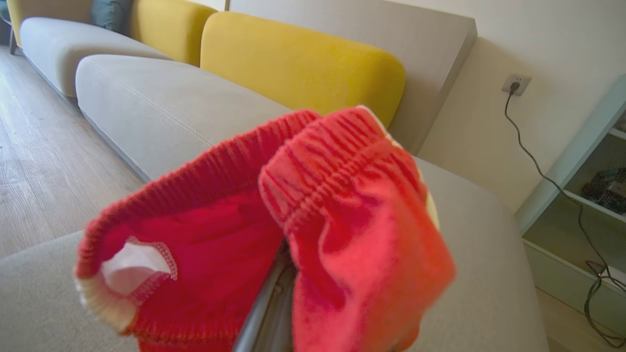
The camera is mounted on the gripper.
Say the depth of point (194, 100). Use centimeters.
approximately 67.5 centimeters
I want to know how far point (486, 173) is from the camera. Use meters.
approximately 1.015 meters
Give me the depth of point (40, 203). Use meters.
approximately 0.653 meters
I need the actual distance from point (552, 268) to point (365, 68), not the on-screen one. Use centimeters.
approximately 109.6 centimeters
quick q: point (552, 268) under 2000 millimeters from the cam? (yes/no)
yes
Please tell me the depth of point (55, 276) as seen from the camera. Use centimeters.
approximately 19.0 centimeters
